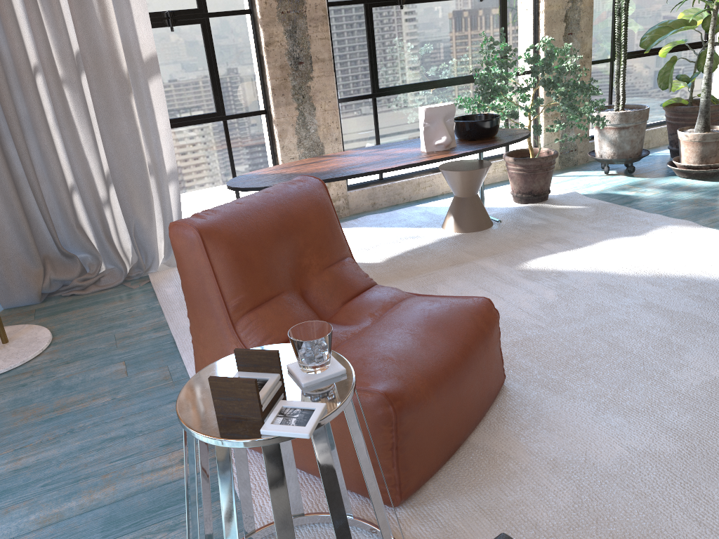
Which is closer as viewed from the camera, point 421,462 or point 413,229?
point 421,462

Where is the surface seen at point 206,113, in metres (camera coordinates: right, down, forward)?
(-0.99, -1.01, 4.01)

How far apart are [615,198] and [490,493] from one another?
10.2 ft

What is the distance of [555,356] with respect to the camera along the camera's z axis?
7.91 ft

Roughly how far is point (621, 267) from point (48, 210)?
3099 mm

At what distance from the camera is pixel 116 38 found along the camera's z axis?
3.38 metres

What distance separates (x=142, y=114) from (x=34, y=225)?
89cm

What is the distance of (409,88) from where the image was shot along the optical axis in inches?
179

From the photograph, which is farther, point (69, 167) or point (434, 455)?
point (69, 167)

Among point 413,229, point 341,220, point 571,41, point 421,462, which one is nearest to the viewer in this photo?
point 421,462

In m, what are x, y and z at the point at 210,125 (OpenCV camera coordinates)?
(-0.97, -0.94, 4.05)

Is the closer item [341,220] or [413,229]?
[413,229]

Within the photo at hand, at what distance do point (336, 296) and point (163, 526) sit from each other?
904mm

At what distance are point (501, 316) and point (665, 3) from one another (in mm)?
4077

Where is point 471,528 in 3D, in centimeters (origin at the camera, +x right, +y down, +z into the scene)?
(30, 68, 164)

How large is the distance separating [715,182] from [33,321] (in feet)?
14.7

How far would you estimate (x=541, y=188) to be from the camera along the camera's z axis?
14.1 feet

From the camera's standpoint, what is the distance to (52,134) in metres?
3.46

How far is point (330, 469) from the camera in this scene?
1155mm

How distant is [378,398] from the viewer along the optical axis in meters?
1.65

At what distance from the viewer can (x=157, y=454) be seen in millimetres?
2090

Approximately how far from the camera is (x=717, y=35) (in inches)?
224

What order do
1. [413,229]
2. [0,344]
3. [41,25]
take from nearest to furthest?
[0,344]
[41,25]
[413,229]
